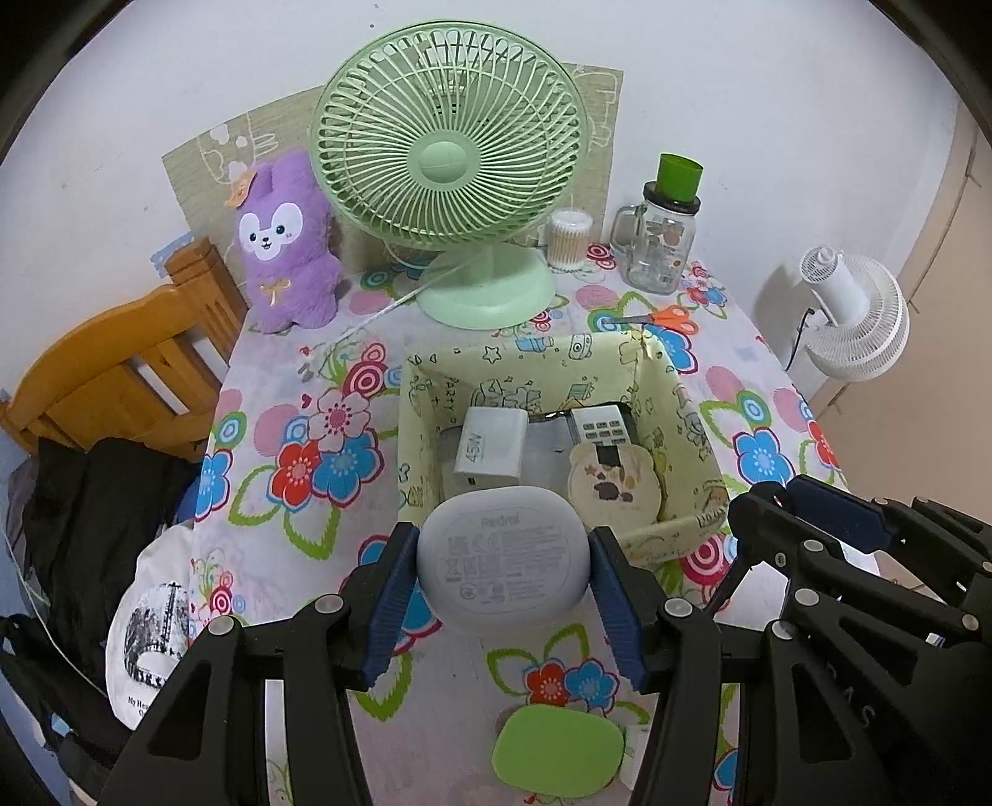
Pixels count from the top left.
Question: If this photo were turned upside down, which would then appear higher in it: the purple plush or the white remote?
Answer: the white remote

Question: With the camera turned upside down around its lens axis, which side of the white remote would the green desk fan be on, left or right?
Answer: right

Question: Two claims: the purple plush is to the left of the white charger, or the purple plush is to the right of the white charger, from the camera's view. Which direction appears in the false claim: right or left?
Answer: right

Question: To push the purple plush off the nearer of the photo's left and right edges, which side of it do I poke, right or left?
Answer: right

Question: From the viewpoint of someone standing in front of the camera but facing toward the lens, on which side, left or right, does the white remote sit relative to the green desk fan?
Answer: left

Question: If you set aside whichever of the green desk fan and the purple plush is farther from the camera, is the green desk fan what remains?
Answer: yes

